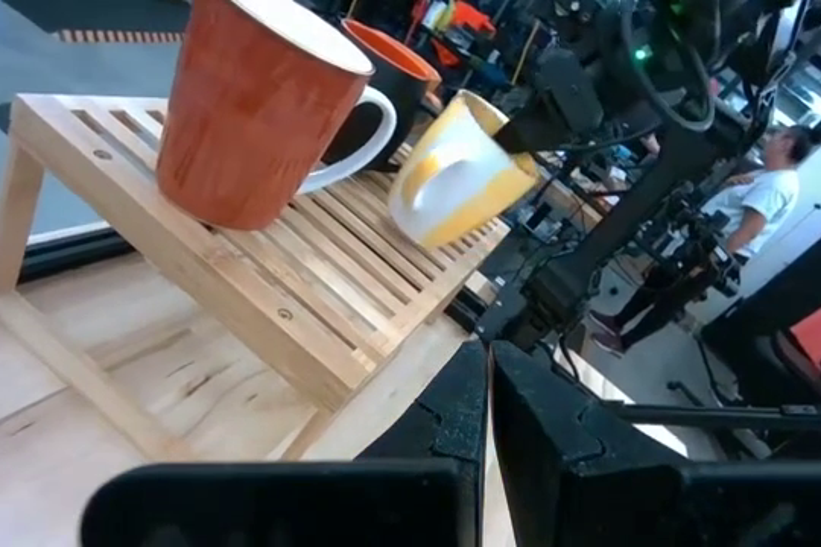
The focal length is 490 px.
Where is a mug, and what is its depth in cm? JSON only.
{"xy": [274, 73], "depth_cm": 23.7}
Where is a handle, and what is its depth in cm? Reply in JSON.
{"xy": [449, 154], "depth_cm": 38.3}
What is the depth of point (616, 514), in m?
0.047
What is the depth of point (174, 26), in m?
3.323
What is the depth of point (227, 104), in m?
0.247
